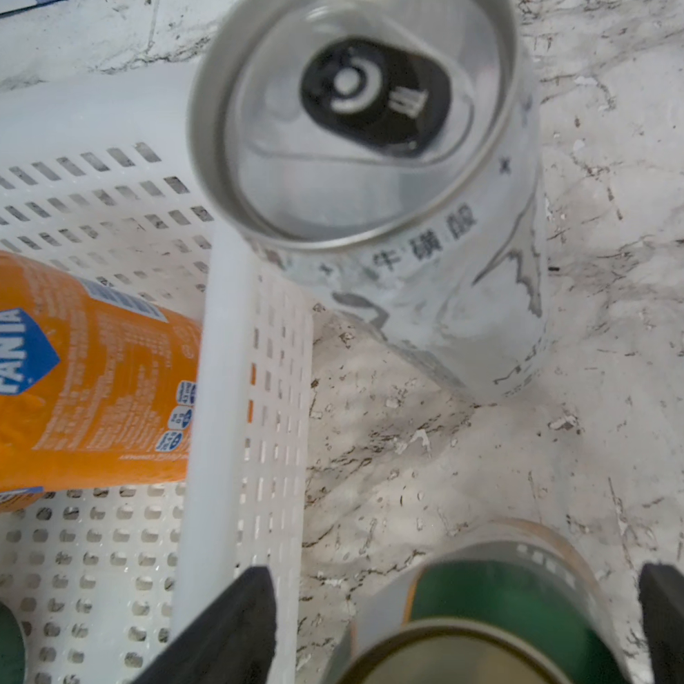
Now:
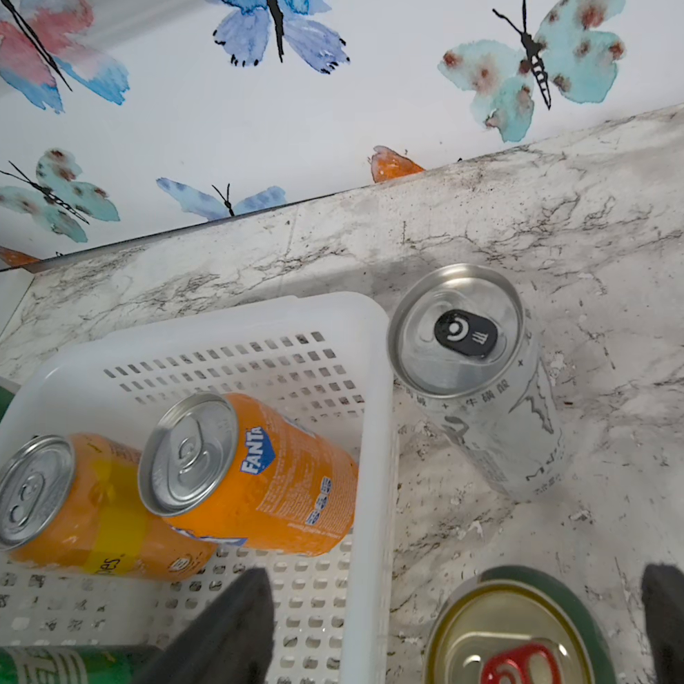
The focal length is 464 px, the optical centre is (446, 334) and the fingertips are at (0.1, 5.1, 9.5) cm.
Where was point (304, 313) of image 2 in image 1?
[109, 105]
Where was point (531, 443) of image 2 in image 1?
[508, 336]
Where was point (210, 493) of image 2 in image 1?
out of view
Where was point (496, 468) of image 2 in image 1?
[447, 372]
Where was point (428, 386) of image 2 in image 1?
[288, 221]
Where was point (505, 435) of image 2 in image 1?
[464, 327]
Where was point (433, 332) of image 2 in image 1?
[298, 95]
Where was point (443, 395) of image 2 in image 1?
[320, 242]
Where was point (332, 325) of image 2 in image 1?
[162, 129]
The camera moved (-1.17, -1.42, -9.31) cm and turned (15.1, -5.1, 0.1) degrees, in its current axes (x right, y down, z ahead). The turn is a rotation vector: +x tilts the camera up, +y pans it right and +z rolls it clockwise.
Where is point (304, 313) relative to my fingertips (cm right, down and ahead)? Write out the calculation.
Match in image 1: (109, 105)
Lens distortion: small
Corrected for the turn = (109, 105) rotated by (-15.1, 5.1, -0.1) degrees = (192, 251)
Disparity in x = 192 - 304 = -112 px
Pixels from centre = 192 - 446 = -254 px
Depth = (focal length * move right - pixels from centre * move ahead) / disparity = (464 * (-1.17) - (-254) * (-9.31)) / (-112) = (-542.88 - 2364.74) / (-112) = -2907.62 / (-112) = 26.0 cm
Right of the camera = (x - centre x) * depth / focal length = (304 - 446) * 26.0 / 464 = -8.0 cm
Down from the camera = (y - centre y) * depth / focal length = (313 - 334) * 26.0 / 464 = -1.2 cm
Offset = (right, down, depth) - fingertips = (-8.0, -1.2, 26.0) - (0.1, 5.1, 9.5) = (-8.1, -6.3, 16.5) cm
Is that point where the fingertips would close? no
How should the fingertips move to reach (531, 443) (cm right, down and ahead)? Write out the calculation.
Match in image 1: (508, 336)
Lens distortion: small
Corrected for the turn = (508, 336) rotated by (-15.1, 5.1, -0.1) degrees = (554, 462)
Disparity in x = 554 - 531 = 23 px
Pixels from centre = 554 - 446 = 108 px
Depth = (focal length * move right - pixels from centre * move ahead) / disparity = (464 * (-1.17) - 108 * (-9.31)) / 23 = (-542.88 - (-1005.48)) / 23 = 462.6 / 23 = 20.1 cm
Right of the camera ≈ 3.7 cm
Down from the camera ≈ 4.5 cm
Offset = (right, down, depth) - fingertips = (3.7, 4.5, 20.1) - (0.1, 5.1, 9.5) = (3.6, -0.6, 10.6) cm
Is that point where the fingertips would close? no
